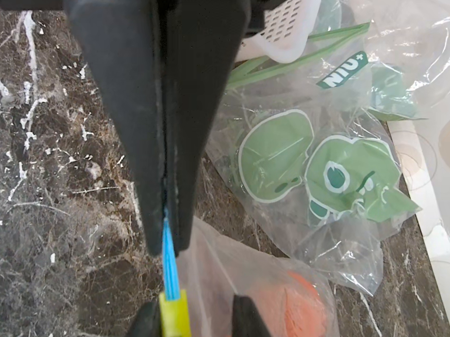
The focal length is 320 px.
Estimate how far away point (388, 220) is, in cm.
39.1
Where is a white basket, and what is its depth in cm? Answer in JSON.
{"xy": [289, 33], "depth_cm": 34.1}
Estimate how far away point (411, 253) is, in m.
0.509
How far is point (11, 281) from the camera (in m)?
0.250
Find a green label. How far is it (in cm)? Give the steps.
Pixel: (355, 62)
Endpoints: (323, 88), (366, 54)
Size in the image = √((366 - 323)² + (88 - 54)²) = 55 px
True size ≈ 6.1 cm
Distance from the camera = focal length × true size / size in the image = 320 × 6.1 / 55 = 35.5 cm
